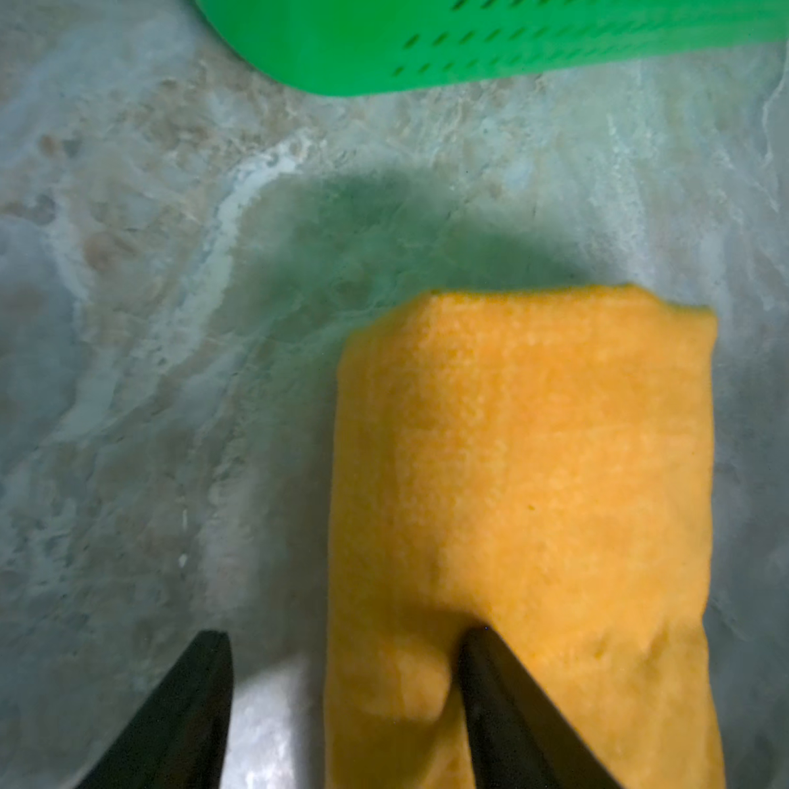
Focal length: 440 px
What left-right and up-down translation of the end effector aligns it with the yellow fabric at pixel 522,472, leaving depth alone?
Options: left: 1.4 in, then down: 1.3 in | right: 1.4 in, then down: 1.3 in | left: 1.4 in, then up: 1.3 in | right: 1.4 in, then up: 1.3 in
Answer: right: 1.4 in, then up: 1.3 in
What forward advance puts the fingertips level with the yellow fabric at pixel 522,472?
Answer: 0.5 in.
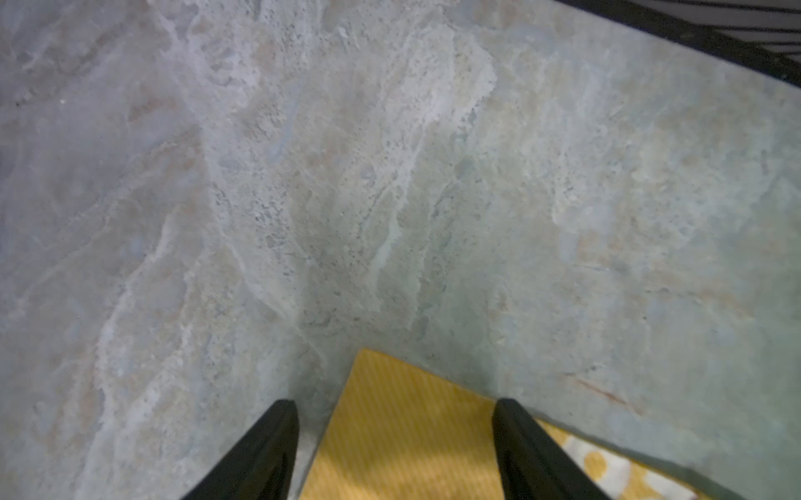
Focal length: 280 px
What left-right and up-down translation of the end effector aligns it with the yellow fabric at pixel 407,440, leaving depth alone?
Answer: Right: 0.1 in, then down: 0.4 in.
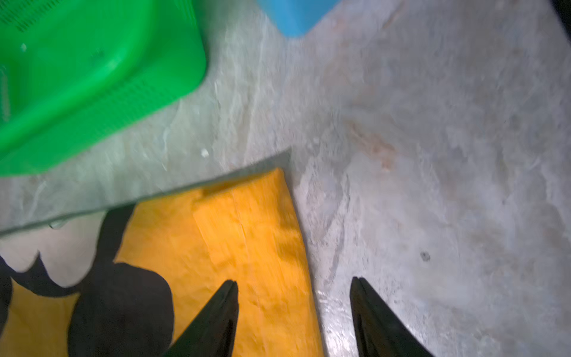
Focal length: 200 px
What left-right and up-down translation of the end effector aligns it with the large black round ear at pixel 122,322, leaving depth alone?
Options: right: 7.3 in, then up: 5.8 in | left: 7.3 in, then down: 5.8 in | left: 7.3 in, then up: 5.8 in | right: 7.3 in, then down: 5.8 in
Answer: left: 7.3 in, then down: 5.8 in
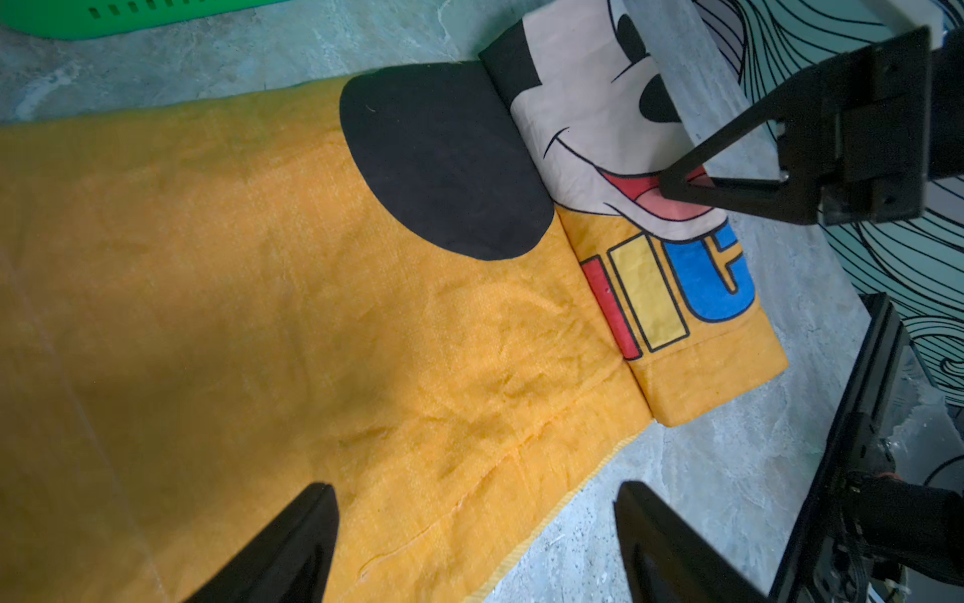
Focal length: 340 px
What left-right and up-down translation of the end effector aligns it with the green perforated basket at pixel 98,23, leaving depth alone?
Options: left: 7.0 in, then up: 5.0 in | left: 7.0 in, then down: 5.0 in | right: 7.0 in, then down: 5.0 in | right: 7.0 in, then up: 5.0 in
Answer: left: 7.0 in, then up: 5.0 in
